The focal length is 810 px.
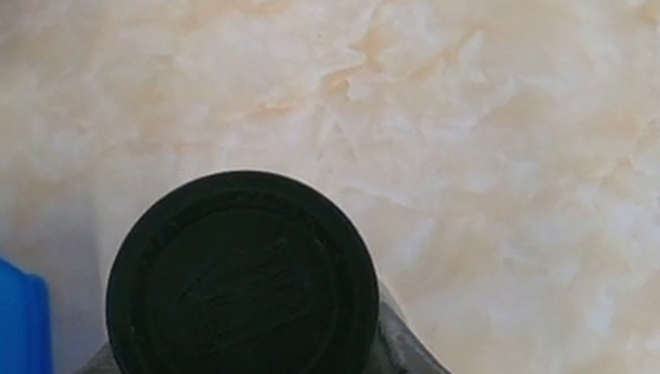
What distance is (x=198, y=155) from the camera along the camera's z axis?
359 millimetres

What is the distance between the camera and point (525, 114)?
369mm

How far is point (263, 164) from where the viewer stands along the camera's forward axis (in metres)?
0.359

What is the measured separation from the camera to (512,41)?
1.247 feet

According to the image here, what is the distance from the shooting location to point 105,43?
37.4cm

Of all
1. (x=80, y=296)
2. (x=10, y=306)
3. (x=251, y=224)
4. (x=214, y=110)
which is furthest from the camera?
(x=214, y=110)

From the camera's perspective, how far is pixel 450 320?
0.340 metres

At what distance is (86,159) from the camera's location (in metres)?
0.357

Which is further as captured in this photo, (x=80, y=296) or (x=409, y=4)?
(x=409, y=4)

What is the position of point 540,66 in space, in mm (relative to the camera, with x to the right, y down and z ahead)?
(96, -55, 376)

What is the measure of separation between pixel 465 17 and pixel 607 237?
0.120 metres

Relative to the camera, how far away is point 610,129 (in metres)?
0.368

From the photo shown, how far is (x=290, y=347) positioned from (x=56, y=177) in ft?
0.925

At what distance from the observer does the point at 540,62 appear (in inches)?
14.85

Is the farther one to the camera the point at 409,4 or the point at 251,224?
the point at 409,4

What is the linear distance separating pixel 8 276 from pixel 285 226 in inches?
8.70

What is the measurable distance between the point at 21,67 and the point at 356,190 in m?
0.166

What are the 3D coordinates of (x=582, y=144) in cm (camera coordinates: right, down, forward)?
(11.3, -1.9, 36.6)

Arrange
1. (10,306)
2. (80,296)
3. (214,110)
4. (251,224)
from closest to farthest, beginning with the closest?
1. (251,224)
2. (10,306)
3. (80,296)
4. (214,110)

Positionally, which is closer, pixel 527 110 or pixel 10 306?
pixel 10 306

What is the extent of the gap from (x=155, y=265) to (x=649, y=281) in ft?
0.967

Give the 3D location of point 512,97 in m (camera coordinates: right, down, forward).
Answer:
(0.082, -0.040, 0.371)

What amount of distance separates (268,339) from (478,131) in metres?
0.280
